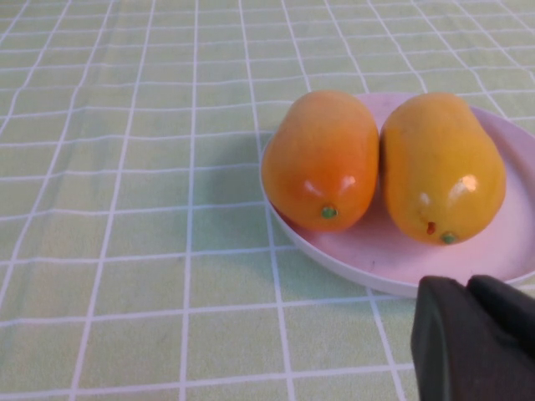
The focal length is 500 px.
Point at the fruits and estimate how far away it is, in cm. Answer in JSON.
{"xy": [322, 159], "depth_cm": 25.6}
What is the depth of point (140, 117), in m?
0.399
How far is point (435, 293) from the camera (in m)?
0.101
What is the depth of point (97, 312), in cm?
26.2
